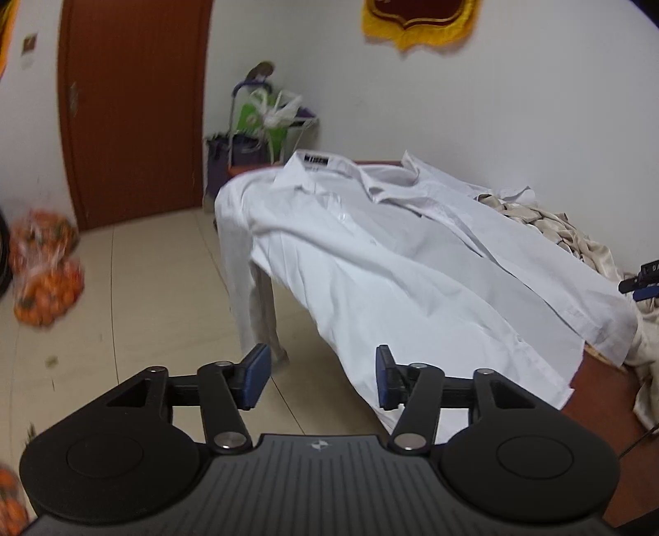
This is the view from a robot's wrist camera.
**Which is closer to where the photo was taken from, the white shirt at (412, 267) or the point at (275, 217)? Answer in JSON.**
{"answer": "white shirt at (412, 267)"}

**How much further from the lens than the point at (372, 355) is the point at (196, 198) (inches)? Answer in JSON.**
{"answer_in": 67.0}

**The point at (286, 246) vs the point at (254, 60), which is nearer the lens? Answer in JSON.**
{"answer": "point at (286, 246)"}

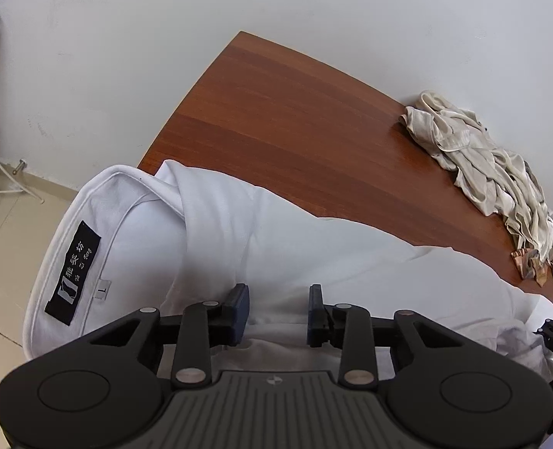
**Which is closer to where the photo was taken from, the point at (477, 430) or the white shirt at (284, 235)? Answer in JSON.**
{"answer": "point at (477, 430)"}

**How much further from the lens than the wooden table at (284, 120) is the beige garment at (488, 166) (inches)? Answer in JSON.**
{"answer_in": 5.3}

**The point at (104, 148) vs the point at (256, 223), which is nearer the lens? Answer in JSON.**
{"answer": "point at (256, 223)"}

